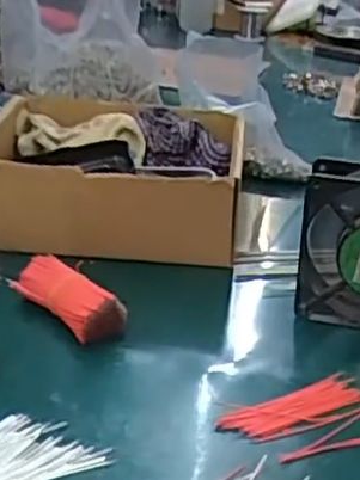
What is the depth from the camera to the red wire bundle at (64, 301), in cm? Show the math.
Edge pixels: (29, 262), (119, 335)
Physical size across the view ~ 8.3 cm
Size in the image = sqrt((119 - 29)**2 + (335 - 262)**2) = 116 px
Focal length ~ 750 px
Distance = focal length * physical size / size in the image = 750 * 8.3 / 116 = 53.7 cm
